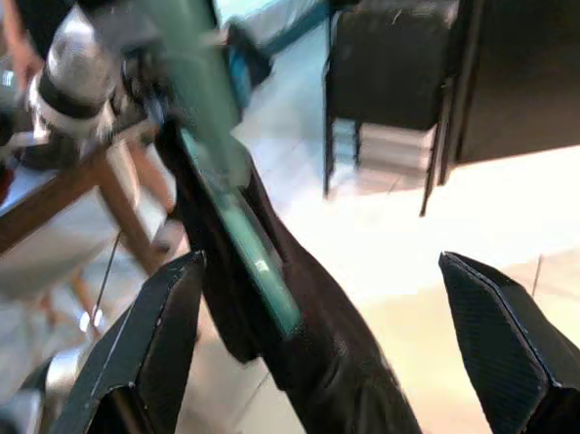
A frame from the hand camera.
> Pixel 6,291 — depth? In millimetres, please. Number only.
818
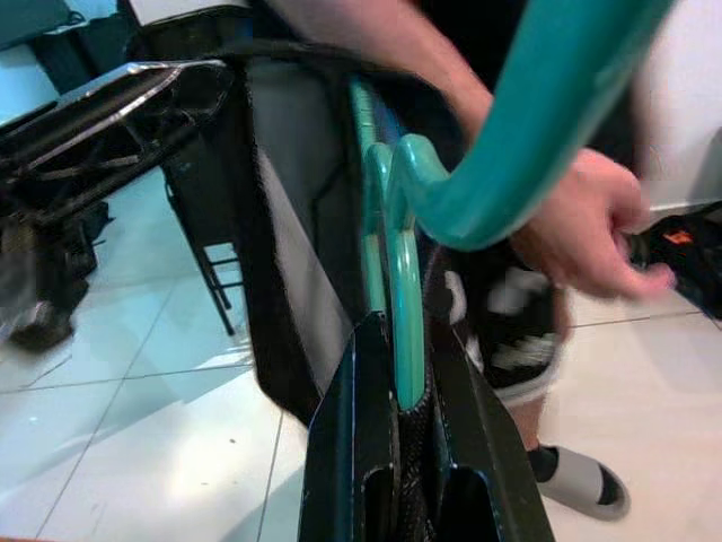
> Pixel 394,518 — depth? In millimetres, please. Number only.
65
